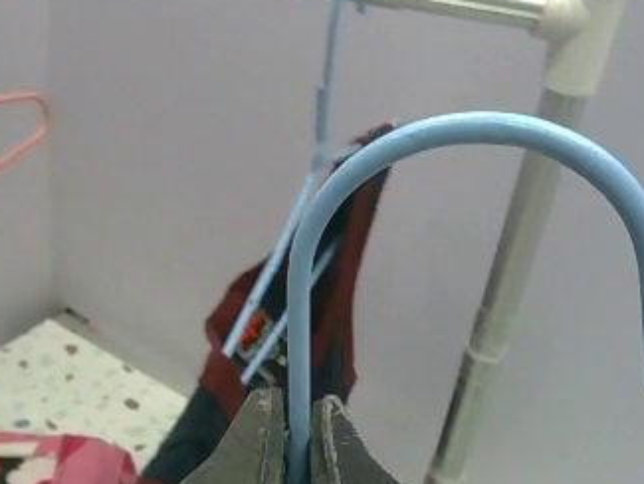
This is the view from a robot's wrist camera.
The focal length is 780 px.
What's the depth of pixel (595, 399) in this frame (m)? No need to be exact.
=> 0.65 meters
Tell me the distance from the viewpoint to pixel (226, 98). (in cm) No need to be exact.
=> 73 centimeters
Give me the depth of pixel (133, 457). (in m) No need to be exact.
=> 0.79 meters
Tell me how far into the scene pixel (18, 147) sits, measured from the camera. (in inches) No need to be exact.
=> 33 inches
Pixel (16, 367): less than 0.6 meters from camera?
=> No
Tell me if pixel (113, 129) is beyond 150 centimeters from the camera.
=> No
